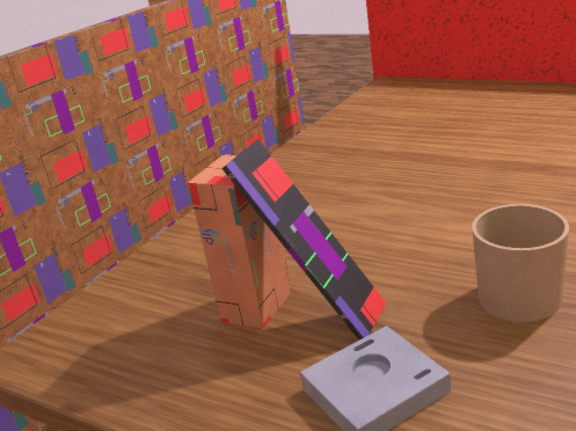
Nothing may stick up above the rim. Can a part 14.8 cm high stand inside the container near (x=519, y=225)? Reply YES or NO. NO.
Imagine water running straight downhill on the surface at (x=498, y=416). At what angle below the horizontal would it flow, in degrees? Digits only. 0
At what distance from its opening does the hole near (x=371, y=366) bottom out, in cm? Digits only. 0.9
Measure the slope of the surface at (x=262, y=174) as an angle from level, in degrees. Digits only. 57
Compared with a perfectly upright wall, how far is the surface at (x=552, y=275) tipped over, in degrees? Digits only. 3
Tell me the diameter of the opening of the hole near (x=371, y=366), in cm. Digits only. 3.4
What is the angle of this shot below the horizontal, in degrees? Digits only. 27
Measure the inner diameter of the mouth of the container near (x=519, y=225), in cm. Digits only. 8.5
